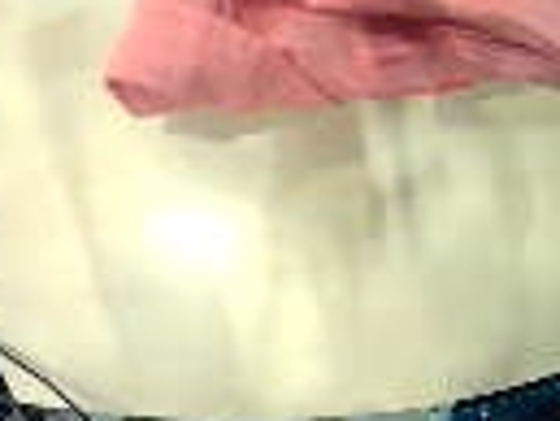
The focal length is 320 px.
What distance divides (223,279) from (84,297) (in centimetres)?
12.6

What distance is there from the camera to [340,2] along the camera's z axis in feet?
0.489

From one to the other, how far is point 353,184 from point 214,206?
0.302ft

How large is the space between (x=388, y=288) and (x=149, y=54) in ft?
0.672

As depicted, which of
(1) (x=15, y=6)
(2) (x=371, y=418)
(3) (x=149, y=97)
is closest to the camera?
(3) (x=149, y=97)

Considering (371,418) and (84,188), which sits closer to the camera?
(84,188)

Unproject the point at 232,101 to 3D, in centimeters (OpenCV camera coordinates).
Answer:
(-2.1, -5.3, 15.6)

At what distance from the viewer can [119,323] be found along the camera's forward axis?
23.9 centimetres

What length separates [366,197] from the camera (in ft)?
0.724

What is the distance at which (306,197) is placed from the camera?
0.725 ft

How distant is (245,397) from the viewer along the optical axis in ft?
0.819

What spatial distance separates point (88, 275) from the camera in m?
0.231

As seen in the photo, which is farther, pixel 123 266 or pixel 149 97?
pixel 123 266

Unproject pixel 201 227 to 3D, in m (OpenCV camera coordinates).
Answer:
(-0.053, 0.012, 0.224)

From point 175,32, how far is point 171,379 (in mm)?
261

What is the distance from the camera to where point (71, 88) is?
0.205m

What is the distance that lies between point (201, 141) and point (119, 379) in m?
0.228

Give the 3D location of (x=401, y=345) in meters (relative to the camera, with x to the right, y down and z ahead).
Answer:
(0.097, 0.096, 0.239)

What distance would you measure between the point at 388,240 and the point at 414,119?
7.9 centimetres

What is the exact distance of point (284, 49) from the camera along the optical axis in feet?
0.474

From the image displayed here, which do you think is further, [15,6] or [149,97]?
[15,6]

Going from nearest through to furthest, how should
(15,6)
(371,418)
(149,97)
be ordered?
(149,97) → (15,6) → (371,418)

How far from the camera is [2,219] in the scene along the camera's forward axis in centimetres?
22.1
